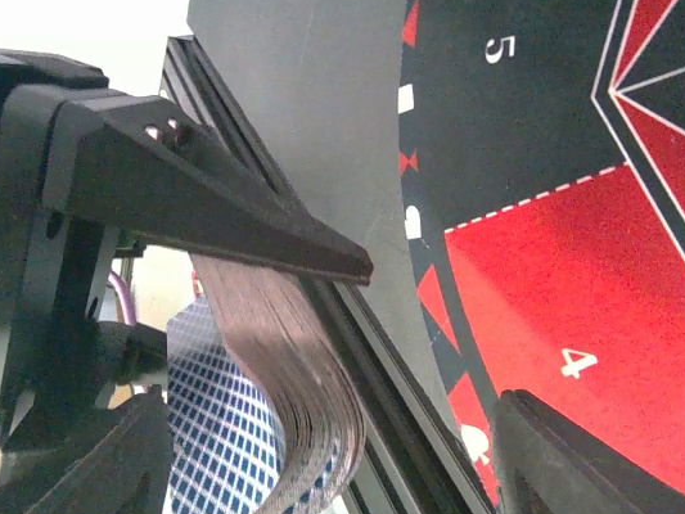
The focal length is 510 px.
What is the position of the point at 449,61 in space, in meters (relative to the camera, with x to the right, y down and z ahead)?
(0.045, -0.082, 0.210)

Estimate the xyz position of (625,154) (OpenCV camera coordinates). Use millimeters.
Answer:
(83, -30, 151)

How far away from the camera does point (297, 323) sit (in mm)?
96

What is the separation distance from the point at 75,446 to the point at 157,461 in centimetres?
2.3

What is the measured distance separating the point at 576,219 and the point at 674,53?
5.3cm

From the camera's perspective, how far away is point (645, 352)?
0.486 ft

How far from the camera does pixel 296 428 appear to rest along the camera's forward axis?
3.63 inches

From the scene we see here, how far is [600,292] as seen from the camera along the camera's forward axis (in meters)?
0.159

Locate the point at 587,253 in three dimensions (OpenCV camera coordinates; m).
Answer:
(0.077, -0.001, 0.161)

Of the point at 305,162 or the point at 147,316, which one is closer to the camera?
the point at 305,162

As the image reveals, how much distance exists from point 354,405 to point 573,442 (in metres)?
0.039

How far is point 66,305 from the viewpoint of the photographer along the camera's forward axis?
0.142 m

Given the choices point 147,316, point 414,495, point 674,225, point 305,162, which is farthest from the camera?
point 147,316

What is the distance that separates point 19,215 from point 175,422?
5.7 cm

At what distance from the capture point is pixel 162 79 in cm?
64.0

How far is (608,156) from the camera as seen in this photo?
15.5 cm

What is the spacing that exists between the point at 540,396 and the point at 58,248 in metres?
0.156

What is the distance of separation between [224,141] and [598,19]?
0.343 metres

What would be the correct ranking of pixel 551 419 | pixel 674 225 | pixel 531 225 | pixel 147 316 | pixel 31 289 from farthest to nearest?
pixel 147 316 > pixel 531 225 > pixel 674 225 > pixel 31 289 > pixel 551 419

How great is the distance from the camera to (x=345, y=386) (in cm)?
9.4

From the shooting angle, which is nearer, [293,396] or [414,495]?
[293,396]

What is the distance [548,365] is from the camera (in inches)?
6.87

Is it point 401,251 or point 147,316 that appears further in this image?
point 147,316
